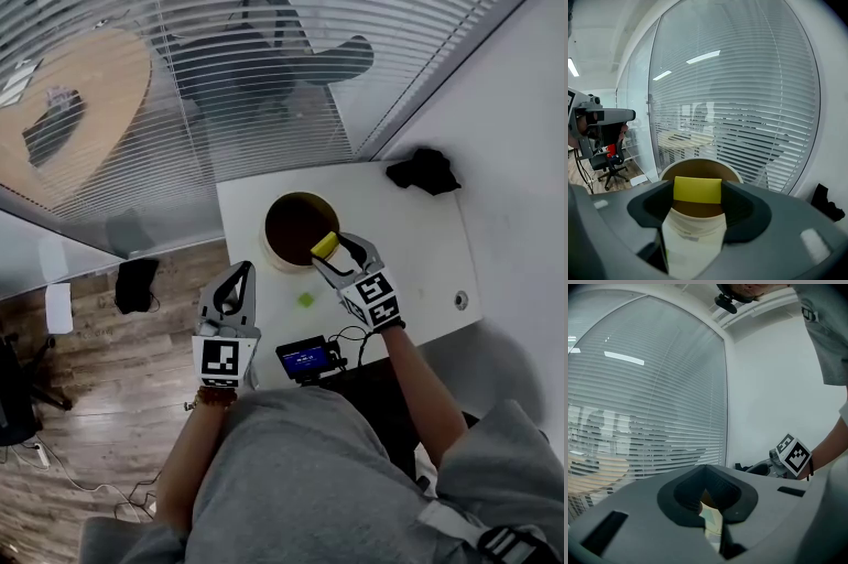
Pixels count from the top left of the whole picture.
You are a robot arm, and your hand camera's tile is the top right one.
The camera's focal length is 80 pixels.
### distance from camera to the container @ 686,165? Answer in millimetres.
The camera is 227 mm from the container @ 686,165.

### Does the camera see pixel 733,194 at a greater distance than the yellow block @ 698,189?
No

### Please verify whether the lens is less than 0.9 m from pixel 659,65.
Yes

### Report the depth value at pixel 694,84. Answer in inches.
It's roughly 15.3 in from the lens.

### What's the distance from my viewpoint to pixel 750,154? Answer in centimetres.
Depth: 35.2 cm.

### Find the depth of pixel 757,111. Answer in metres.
I'd estimate 0.302 m.

